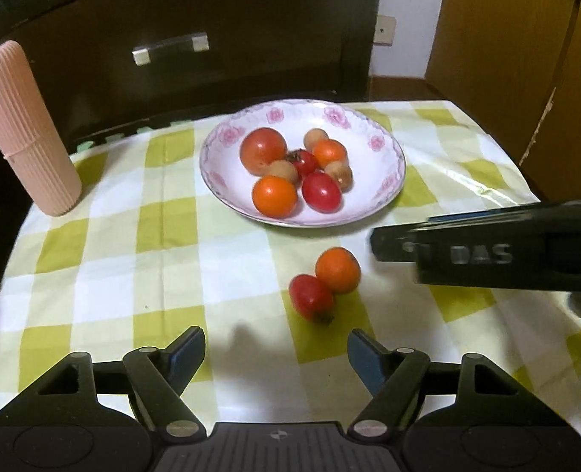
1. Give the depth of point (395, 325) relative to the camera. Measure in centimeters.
21.4
